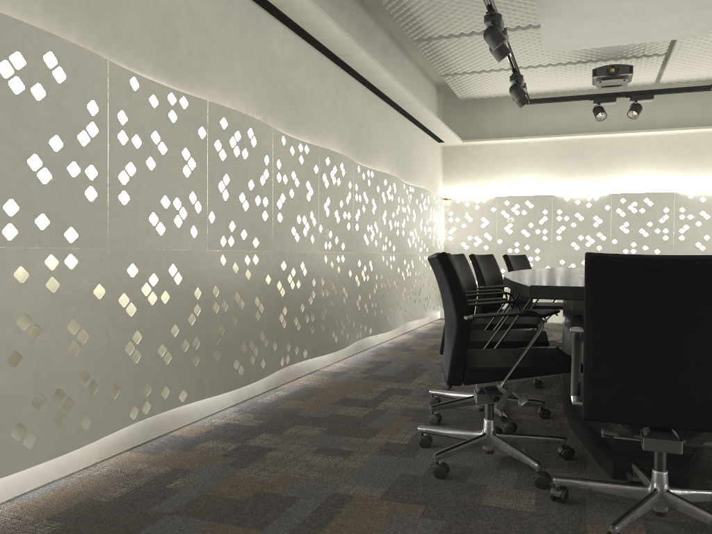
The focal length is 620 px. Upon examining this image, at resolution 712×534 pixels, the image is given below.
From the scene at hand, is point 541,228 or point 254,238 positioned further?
point 541,228

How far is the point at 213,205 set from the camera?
274cm

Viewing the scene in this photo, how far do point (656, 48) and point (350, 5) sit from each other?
2670 millimetres

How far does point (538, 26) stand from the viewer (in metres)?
4.73

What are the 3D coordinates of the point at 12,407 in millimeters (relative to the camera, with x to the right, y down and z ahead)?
(-991, 407, 1781)

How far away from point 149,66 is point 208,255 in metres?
0.81

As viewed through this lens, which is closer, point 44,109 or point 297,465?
point 44,109

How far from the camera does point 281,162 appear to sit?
335cm

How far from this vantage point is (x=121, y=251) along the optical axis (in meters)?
2.19

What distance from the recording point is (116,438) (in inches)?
89.5

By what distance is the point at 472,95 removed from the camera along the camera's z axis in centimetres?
674

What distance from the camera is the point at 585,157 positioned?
22.1 ft

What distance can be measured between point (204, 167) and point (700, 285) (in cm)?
195

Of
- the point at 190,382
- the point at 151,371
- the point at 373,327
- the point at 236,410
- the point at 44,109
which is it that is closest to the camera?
the point at 44,109

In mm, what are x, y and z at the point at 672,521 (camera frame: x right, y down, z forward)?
(892, 718, 1737)

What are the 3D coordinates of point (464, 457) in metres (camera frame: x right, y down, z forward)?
(0.40, 0.70, 2.27)

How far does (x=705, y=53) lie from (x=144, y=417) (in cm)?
540

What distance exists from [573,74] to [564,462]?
15.4 feet

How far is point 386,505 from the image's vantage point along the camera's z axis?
183cm

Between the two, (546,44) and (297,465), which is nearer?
(297,465)

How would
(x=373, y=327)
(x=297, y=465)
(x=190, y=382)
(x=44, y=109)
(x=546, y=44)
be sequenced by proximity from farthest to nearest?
(x=373, y=327), (x=546, y=44), (x=190, y=382), (x=297, y=465), (x=44, y=109)

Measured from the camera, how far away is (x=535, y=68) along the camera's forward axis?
573 cm

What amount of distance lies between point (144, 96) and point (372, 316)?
112 inches
